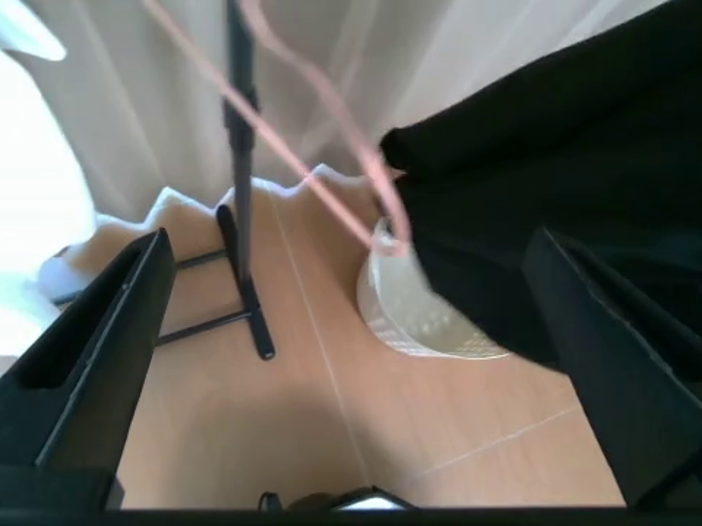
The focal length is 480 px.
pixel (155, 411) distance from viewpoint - 1090 millimetres
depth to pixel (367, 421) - 1179 millimetres
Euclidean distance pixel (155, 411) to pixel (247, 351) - 252 millimetres
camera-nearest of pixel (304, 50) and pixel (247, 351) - pixel (304, 50)
